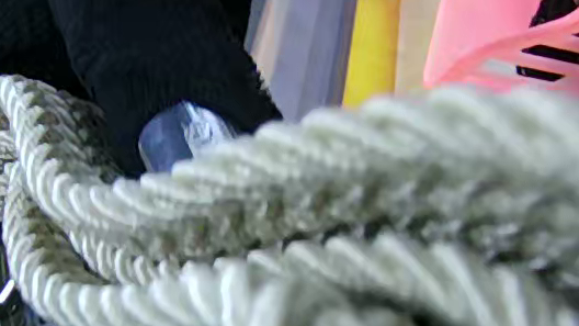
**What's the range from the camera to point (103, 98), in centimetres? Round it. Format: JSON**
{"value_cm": 8}

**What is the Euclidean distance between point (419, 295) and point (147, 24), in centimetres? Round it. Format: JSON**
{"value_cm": 5}

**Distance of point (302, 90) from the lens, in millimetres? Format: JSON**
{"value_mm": 683}

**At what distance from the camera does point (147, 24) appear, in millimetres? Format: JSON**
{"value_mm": 80}

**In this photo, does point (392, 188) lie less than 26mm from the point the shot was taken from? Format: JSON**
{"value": false}

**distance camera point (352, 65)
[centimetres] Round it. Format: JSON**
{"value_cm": 74}

